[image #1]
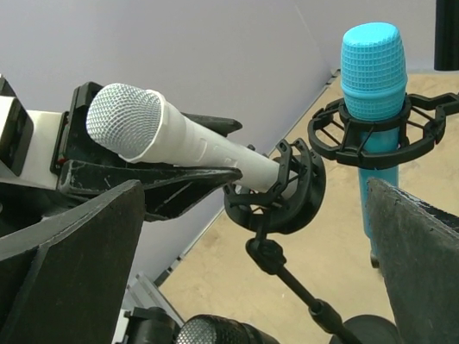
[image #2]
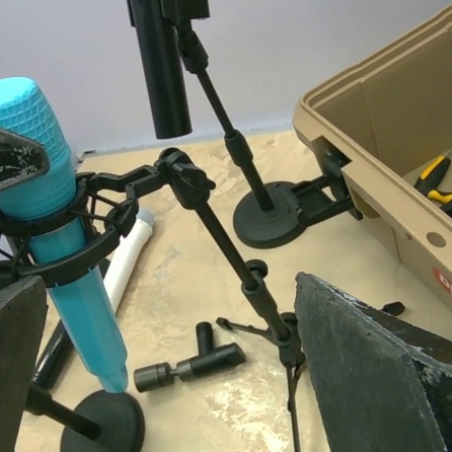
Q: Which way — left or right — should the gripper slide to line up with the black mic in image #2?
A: left
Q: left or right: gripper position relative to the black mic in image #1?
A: left
